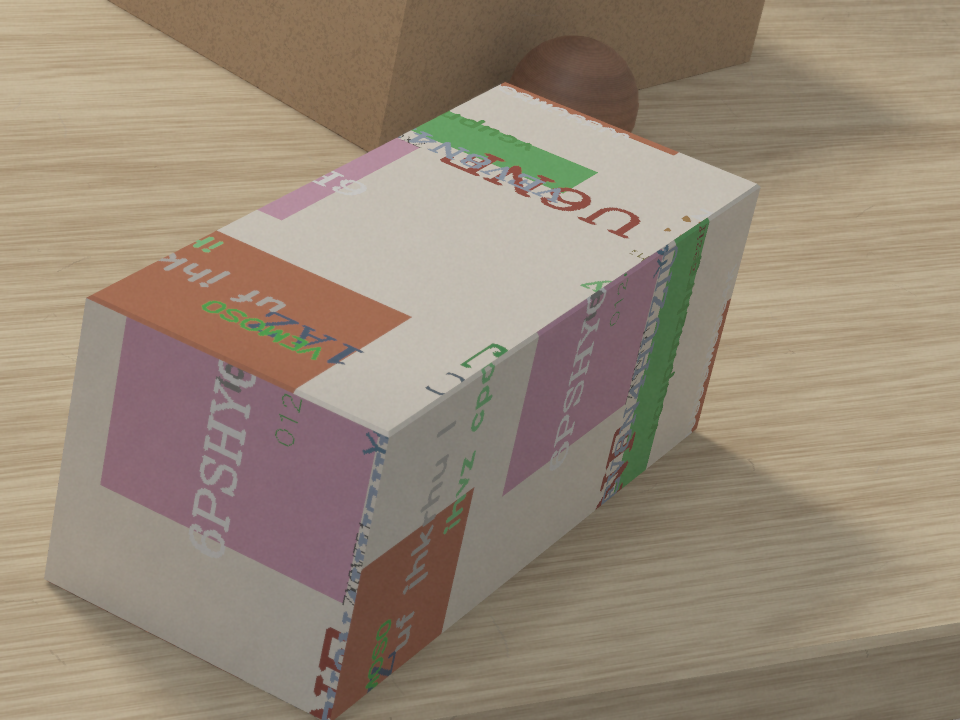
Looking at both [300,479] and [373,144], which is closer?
[300,479]

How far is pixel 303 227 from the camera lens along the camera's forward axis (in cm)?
65.5

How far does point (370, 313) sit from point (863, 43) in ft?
1.490

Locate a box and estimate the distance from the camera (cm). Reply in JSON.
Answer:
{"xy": [391, 390], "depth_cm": 59.7}

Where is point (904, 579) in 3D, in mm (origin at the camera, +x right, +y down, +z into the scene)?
(103, 53, 714)

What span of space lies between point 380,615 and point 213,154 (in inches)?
10.53

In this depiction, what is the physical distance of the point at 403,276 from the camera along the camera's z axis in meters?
0.643

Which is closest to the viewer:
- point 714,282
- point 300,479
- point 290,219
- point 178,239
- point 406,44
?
point 300,479

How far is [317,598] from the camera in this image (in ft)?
1.980

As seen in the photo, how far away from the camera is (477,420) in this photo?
0.620 meters

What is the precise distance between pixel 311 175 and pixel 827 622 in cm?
23.7

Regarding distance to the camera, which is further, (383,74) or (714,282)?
(383,74)

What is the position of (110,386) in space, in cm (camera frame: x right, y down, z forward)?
(-7.7, 0.6, 61.2)

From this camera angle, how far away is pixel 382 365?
0.605 m

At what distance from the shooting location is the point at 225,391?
0.598 m

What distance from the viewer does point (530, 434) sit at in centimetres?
65.1

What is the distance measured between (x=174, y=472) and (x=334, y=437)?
42 millimetres

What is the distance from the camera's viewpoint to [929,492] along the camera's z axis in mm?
755
